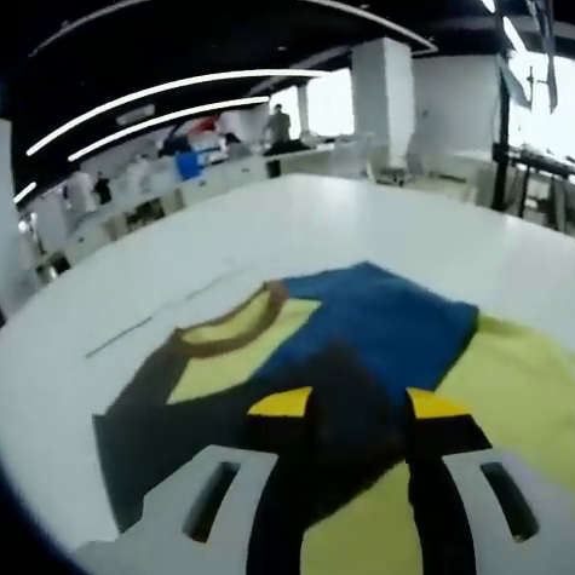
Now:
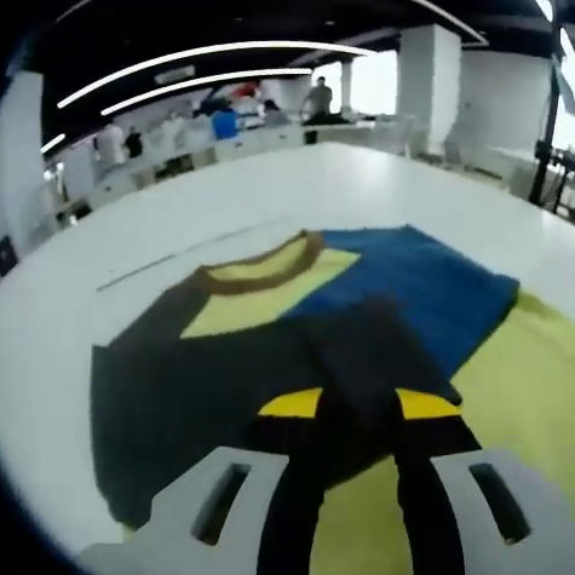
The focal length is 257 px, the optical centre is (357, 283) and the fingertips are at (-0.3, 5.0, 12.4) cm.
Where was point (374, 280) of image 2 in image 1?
[333, 327]
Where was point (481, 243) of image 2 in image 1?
[442, 266]
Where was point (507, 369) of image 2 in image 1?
[470, 397]
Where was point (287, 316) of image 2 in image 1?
[257, 374]
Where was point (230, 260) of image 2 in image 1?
[201, 321]
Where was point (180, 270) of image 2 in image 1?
[158, 334]
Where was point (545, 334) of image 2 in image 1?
[508, 353]
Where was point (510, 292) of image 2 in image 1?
[469, 319]
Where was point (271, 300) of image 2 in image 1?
[243, 360]
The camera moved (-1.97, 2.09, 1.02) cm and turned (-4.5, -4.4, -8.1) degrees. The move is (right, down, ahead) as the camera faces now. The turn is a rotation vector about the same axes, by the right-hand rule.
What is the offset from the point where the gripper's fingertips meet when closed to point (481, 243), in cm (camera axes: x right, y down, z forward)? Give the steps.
Same point in image 1: (442, 266)
Lens distortion: too large to triangulate
Estimated depth ~ 27.6 cm
Right of the camera ~ 14.6 cm
Down from the camera ~ -4.6 cm
Offset = (right, down, depth) - fingertips = (14.6, -4.6, 27.6) - (-0.3, 5.0, 12.4) = (14.9, -9.6, 15.2) cm
Between the fingers? no
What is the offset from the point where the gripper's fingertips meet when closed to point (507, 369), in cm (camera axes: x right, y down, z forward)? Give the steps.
Same point in image 1: (470, 397)
Lens distortion: too large to triangulate
Estimated depth ~ 14.1 cm
Right of the camera ~ 9.9 cm
Down from the camera ~ 5.7 cm
Offset = (right, down, depth) - fingertips = (9.9, 5.7, 14.1) - (-0.3, 5.0, 12.4) = (10.2, 0.7, 1.7) cm
Between the fingers? no
